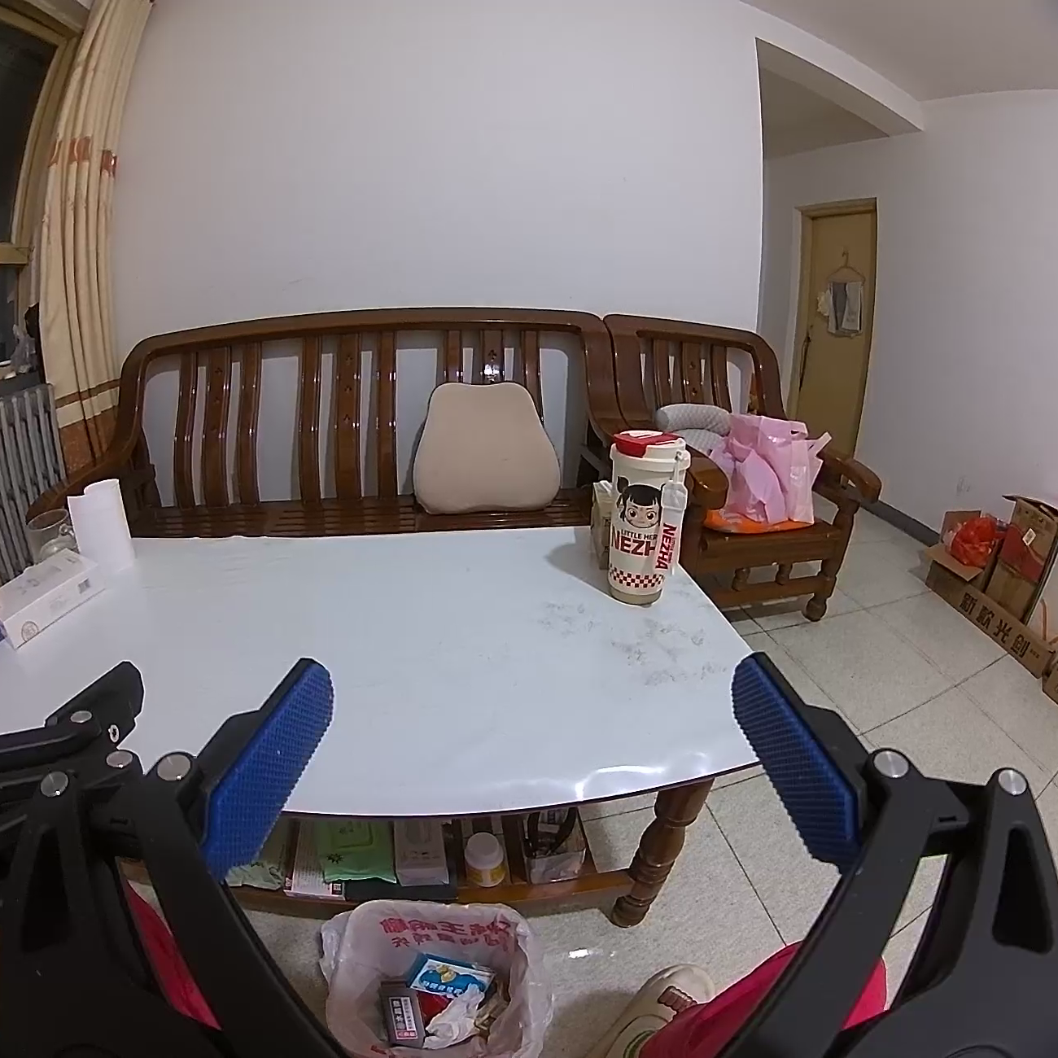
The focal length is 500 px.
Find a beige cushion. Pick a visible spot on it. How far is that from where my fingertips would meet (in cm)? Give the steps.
Where the fingertips would meet: at (541, 661), depth: about 12.9 cm
Beige cushion: at (484, 446), depth: about 140.0 cm
Forward = object depth - fingertip depth = 140.0 - 12.9 = 127.1 cm
Right of the fingertips: about -14.8 cm
Down from the fingertips: about -25.2 cm
Straight-line distance = sqrt(forward^2 + right^2 + down^2) = sqrt(127.1^2 + (-14.8)^2 + (-25.2)^2) = 130.4 cm
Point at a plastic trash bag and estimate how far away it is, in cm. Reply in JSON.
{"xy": [394, 934], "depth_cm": 46.7}
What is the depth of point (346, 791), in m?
0.321
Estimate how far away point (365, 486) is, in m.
1.497
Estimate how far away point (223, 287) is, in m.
1.287
